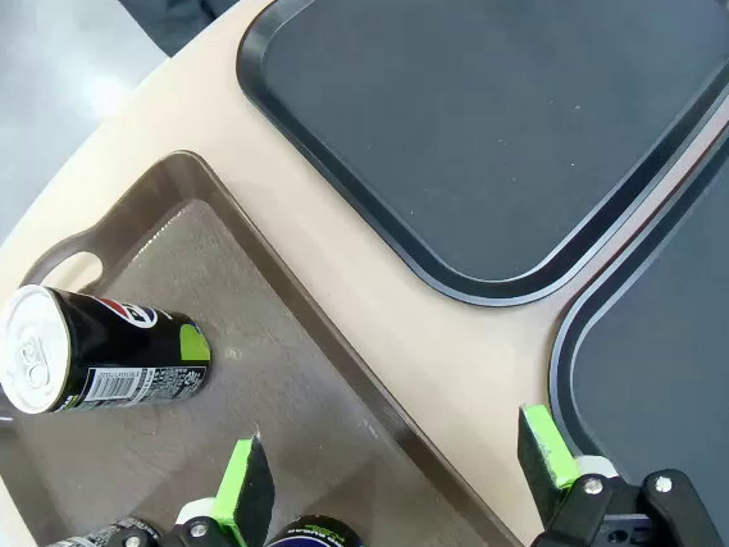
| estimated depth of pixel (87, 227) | 11.6 in |
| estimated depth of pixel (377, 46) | 10.7 in |
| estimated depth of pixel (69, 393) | 5.8 in |
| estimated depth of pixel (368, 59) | 10.7 in |
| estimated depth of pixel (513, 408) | 9.0 in |
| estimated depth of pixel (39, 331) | 5.9 in |
